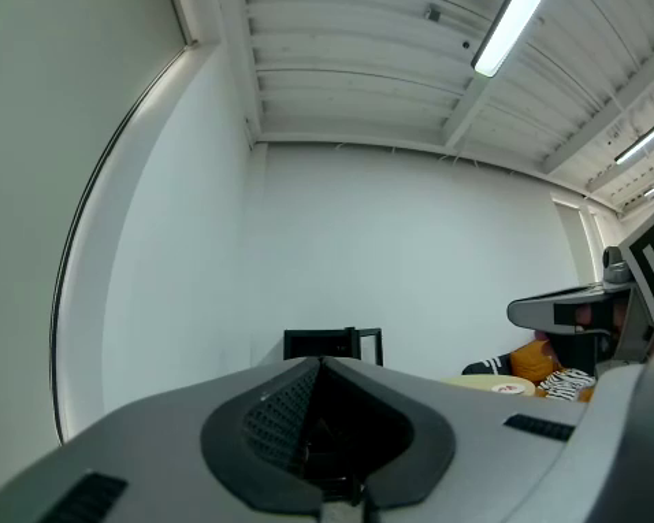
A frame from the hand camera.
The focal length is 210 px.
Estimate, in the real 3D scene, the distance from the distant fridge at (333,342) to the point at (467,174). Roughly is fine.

103 inches

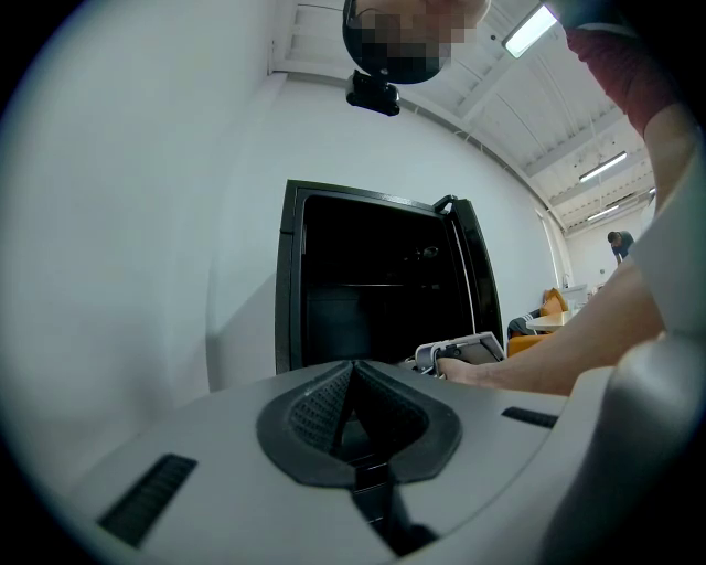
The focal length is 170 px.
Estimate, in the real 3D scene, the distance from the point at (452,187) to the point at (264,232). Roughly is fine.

47 inches

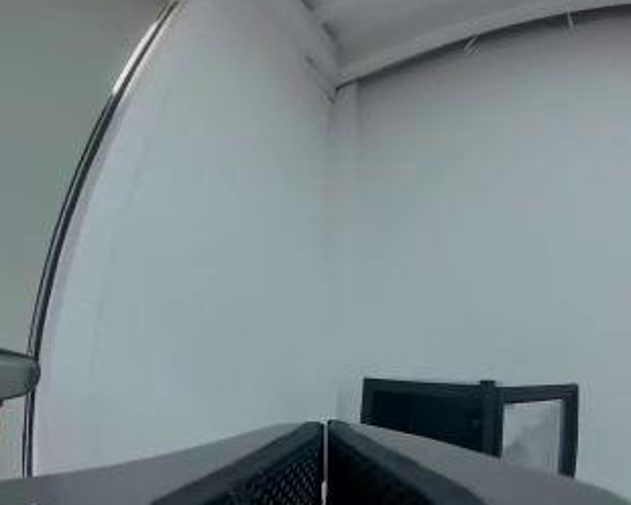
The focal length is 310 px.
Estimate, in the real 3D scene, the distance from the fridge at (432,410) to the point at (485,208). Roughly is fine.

37 inches

